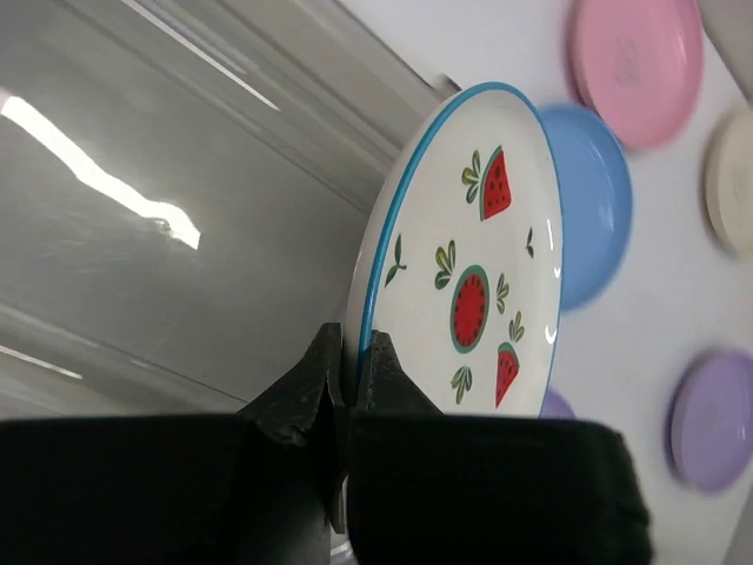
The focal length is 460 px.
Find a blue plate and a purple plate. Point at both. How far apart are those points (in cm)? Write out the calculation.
Blue plate: at (590, 158), depth ≈ 47.8 cm
Purple plate: at (712, 414), depth ≈ 64.0 cm
Gap in the image plane ≈ 40.0 cm
Depth gap = 64.0 - 47.8 = 16.2 cm
Distance = √(gap in the image plane² + depth gap²) = √(40.0² + 16.2²) = 43.2 cm
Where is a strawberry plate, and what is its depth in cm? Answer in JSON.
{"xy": [459, 267], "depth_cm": 19.8}
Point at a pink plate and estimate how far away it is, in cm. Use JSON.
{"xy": [637, 53], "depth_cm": 50.8}
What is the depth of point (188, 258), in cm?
31.8
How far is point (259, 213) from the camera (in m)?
0.337
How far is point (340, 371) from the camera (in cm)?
10.3
